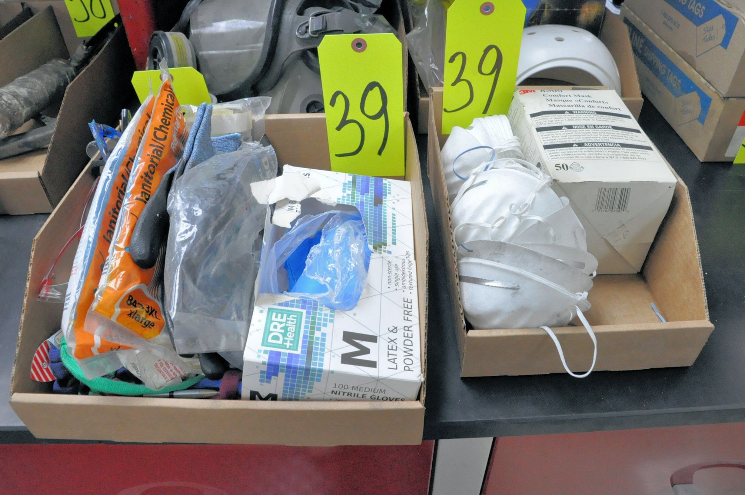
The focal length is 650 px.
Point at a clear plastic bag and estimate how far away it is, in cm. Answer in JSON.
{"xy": [215, 250], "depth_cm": 50.4}
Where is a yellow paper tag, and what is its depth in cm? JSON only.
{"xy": [364, 103], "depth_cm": 67.0}
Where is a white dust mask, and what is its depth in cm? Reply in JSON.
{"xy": [527, 262], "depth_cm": 52.9}
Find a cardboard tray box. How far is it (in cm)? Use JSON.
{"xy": [210, 412], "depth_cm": 48.5}
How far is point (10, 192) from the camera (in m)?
0.70
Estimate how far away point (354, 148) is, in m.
0.71
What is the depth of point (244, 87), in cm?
76.9
